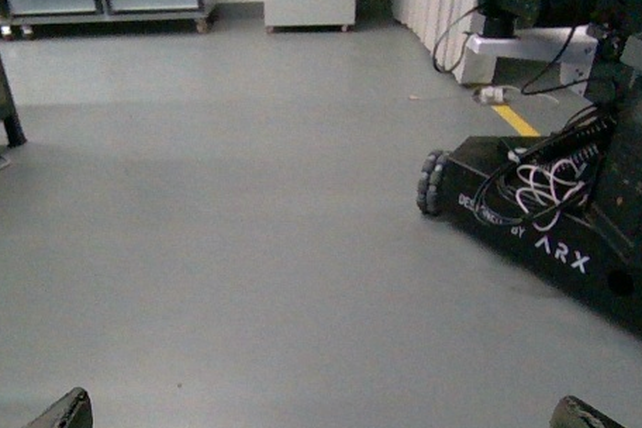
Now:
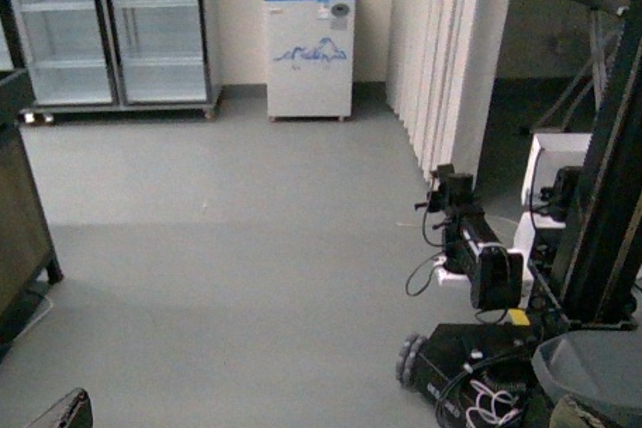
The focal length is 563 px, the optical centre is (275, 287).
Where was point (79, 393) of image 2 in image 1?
on the gripper
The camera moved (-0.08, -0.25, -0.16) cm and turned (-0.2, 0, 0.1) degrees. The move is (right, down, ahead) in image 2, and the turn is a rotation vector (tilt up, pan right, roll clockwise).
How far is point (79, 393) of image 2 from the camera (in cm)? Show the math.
In image 1: it moves with the camera, so can't triangulate
Depth ≈ 10.0 cm
